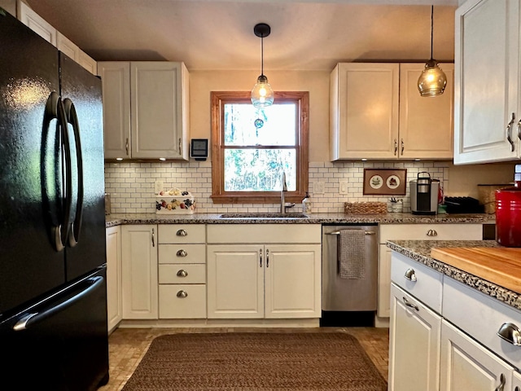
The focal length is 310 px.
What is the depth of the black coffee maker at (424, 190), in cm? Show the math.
Opposite edges: (424, 171), (424, 214)
Physical span ~ 38.9 cm
Apparent span = 214 - 171 = 43 px
Distance from the camera = focal length * physical span / apparent span = 310 * 38.9 / 43 = 280.4 cm
